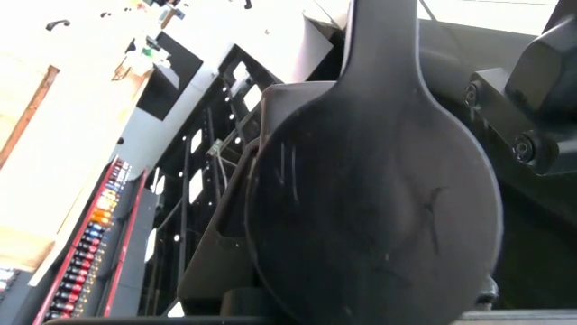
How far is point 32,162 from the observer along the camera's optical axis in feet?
2.87

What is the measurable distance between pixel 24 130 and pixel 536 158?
79.8 cm

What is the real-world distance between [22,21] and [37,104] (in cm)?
15.5

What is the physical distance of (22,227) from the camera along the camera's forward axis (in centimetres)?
68.4

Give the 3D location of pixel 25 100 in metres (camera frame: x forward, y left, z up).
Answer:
(0.564, 0.508, 0.115)

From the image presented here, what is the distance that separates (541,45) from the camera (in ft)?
0.59

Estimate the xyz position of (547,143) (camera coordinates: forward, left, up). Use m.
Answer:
(0.178, -0.157, 0.011)

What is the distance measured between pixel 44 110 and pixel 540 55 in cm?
86.2

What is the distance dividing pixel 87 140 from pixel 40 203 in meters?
0.39

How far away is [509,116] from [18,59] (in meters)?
0.74

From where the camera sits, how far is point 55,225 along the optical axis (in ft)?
2.40

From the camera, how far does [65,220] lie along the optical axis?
0.73 m

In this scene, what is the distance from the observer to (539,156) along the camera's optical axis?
182mm

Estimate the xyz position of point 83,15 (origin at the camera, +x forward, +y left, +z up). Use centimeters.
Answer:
(85.0, 59.7, 42.0)

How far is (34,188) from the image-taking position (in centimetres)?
81.1

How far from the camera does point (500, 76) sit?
0.22 meters

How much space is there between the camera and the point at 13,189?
0.77 meters

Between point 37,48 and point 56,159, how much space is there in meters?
0.54

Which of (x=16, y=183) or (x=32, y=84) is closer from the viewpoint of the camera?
(x=32, y=84)
